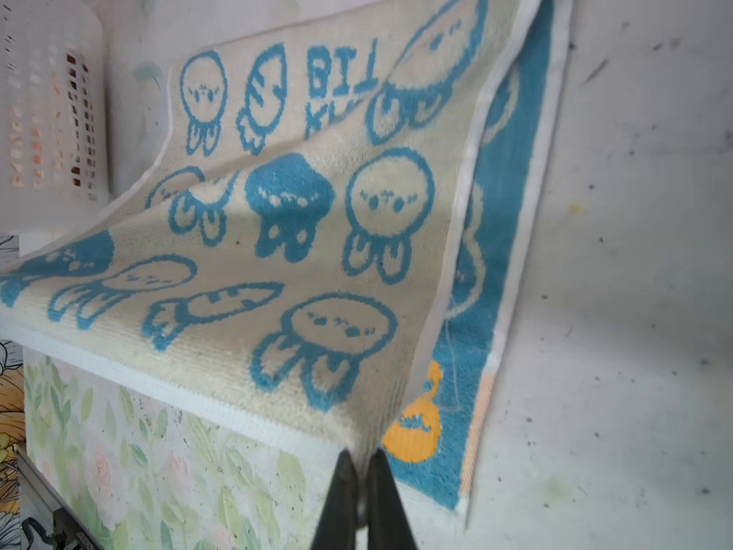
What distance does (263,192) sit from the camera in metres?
0.18

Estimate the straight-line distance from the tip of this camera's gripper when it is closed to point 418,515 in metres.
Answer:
0.11

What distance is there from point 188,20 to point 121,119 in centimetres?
12.8

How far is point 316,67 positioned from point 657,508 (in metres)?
0.25

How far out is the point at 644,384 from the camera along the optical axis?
0.390 ft

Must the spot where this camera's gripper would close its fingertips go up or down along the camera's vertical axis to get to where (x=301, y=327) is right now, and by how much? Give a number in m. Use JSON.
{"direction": "up", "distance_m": 0.035}

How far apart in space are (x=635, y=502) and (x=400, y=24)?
0.23m

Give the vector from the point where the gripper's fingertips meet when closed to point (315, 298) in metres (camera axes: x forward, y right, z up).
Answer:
(0.051, -0.022, 0.045)

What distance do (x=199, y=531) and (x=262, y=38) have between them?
0.38 metres

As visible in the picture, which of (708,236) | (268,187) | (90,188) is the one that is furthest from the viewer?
(90,188)

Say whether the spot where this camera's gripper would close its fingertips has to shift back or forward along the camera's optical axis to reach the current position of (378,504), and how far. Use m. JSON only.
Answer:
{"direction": "back", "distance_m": 0.023}

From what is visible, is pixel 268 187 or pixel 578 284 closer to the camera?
pixel 578 284

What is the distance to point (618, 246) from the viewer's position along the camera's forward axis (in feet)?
0.41

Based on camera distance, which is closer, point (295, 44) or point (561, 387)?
point (561, 387)

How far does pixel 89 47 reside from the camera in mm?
310

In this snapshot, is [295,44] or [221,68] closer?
[295,44]

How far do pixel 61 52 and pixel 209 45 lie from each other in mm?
164

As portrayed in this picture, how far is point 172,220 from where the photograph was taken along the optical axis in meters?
0.21

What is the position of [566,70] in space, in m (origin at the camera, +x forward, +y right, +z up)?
(0.132, 0.082, 0.078)

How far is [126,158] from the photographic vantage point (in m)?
0.31

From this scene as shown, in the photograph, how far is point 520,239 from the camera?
0.14 m

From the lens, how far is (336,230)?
0.17 meters

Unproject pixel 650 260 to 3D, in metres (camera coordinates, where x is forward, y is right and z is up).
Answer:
(0.119, 0.108, 0.005)

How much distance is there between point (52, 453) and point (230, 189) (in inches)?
21.97

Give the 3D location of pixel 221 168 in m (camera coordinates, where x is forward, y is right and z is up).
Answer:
(0.222, -0.103, 0.070)

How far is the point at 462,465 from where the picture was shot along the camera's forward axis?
0.15 metres

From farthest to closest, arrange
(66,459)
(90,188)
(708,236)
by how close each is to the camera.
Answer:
1. (66,459)
2. (90,188)
3. (708,236)
